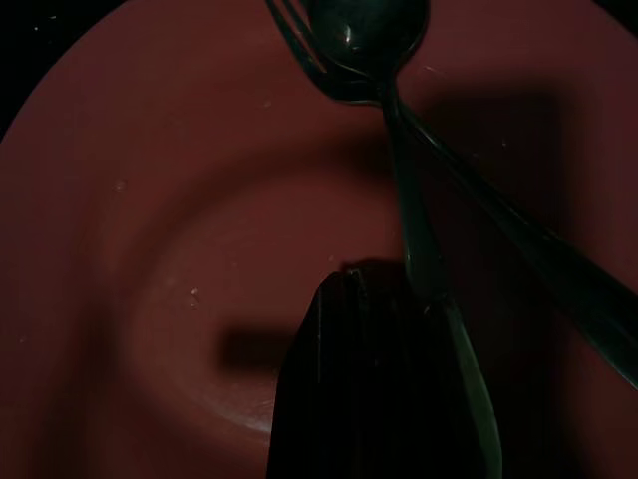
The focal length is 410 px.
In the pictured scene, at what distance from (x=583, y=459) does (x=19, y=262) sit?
5.96 inches

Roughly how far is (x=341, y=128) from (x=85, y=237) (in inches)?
3.33

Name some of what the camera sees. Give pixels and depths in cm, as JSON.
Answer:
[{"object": "fork", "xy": [298, 45], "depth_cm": 11.6}, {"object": "cutlery handle", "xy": [417, 250], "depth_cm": 9.0}]

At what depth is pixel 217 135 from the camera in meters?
0.12

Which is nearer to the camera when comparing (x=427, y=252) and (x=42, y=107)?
(x=427, y=252)

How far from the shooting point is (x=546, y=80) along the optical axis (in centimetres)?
10.3

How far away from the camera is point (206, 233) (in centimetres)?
12.3

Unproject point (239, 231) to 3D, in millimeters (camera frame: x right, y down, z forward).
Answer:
(-24, -2, 120)

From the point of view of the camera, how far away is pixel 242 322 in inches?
4.55

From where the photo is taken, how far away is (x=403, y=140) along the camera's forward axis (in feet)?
0.33

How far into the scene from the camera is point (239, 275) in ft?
0.39

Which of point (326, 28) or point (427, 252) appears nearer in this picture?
point (427, 252)

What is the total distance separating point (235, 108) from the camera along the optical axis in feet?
0.41

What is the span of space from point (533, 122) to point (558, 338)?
0.181 feet

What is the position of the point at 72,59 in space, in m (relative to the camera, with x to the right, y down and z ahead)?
(-0.072, -0.052, 0.118)

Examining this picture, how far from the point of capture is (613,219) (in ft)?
0.31
